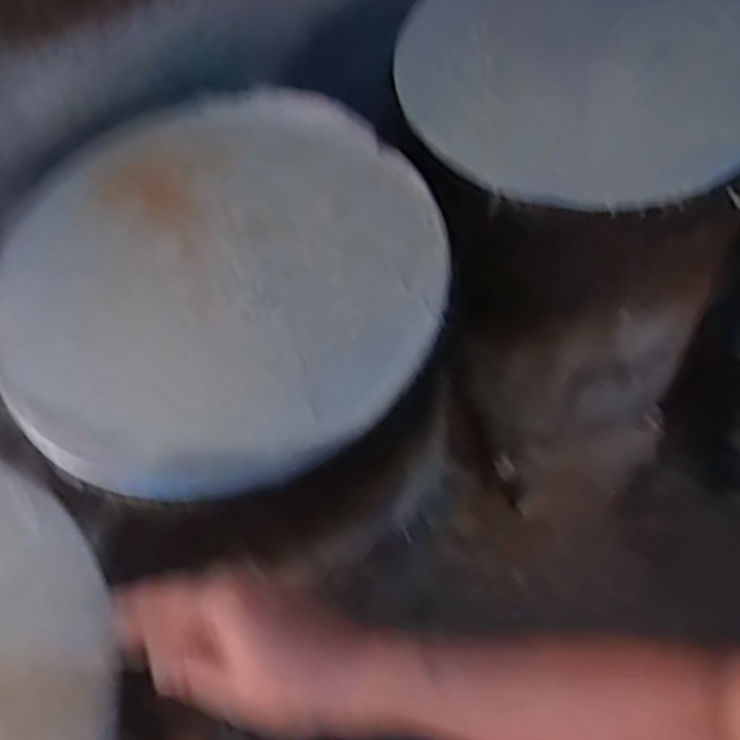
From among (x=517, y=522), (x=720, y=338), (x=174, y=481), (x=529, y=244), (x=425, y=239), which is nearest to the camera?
(x=174, y=481)

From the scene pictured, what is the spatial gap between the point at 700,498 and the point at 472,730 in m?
1.072

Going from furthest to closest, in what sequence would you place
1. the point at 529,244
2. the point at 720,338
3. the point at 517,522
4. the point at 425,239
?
1. the point at 517,522
2. the point at 720,338
3. the point at 529,244
4. the point at 425,239

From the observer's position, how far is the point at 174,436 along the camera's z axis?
1.872 feet

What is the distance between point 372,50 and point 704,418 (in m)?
0.800

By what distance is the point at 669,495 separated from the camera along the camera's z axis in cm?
136.2

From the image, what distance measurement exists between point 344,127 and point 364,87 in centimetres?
34.4

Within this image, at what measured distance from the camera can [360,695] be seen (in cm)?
39.8

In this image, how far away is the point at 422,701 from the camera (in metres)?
0.397

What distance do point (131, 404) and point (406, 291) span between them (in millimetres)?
230

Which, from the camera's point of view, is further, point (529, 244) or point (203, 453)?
point (529, 244)

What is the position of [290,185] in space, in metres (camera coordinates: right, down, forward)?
(-0.069, -0.162, 0.667)

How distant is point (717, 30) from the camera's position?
74.8 centimetres

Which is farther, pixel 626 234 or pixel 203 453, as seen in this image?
pixel 626 234

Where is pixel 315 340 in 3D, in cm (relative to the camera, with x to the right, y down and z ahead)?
(-4.3, -2.4, 61.4)

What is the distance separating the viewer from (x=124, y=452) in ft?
1.845

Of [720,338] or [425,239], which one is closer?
[425,239]

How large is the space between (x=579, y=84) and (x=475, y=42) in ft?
0.376

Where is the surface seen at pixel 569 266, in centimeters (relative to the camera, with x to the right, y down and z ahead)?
(18.9, -9.8, 72.2)

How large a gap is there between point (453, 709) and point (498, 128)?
1.663ft

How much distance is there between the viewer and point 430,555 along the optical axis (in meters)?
1.353

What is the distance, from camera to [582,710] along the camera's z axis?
0.384 m

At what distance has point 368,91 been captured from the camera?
0.994 metres
